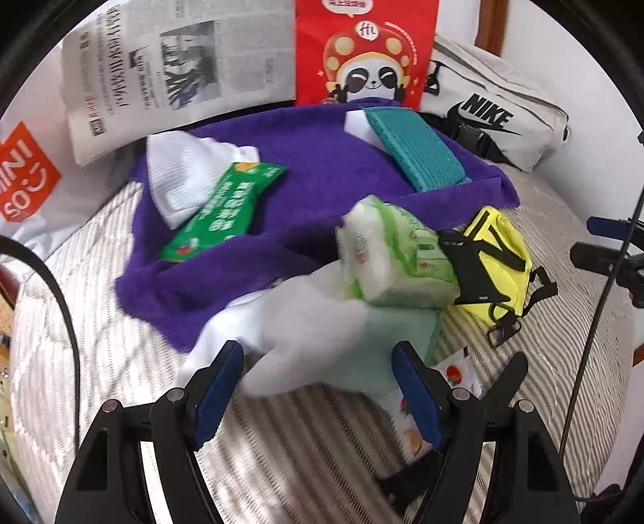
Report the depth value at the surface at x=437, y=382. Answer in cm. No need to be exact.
About 8 centimeters
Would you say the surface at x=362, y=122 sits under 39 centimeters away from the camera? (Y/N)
Y
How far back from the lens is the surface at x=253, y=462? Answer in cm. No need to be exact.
About 10 centimeters
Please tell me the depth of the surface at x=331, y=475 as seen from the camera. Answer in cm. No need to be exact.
About 9 centimeters
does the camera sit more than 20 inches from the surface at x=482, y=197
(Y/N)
N
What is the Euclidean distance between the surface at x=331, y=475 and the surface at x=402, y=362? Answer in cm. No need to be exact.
About 7 centimeters
